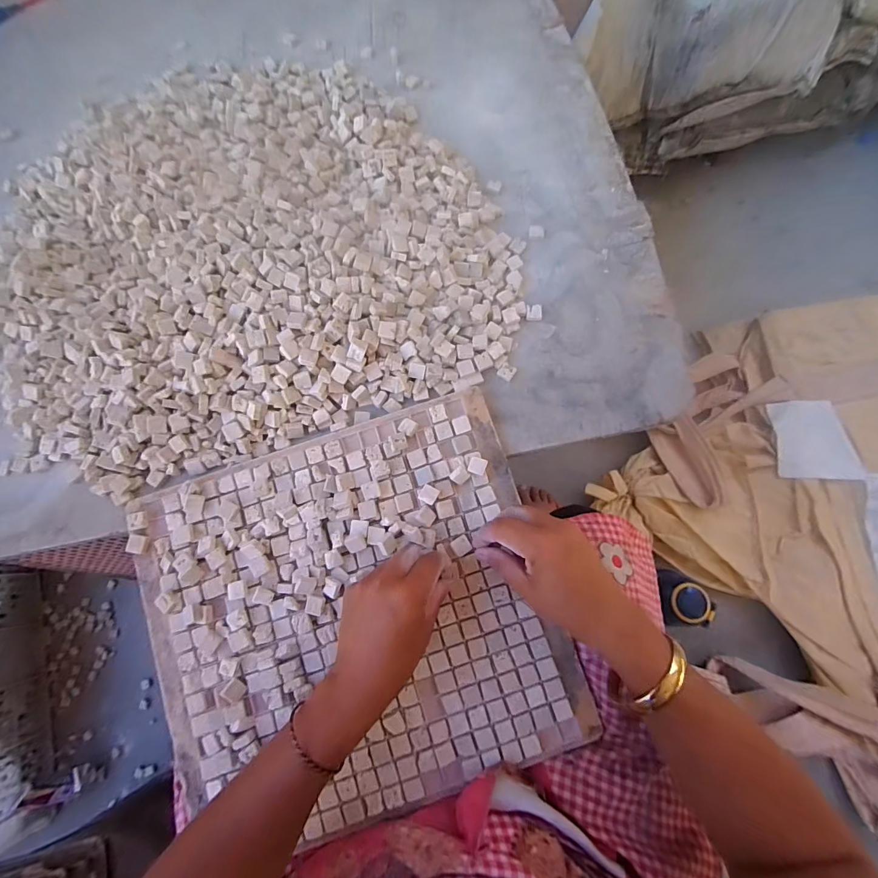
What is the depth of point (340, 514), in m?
0.355
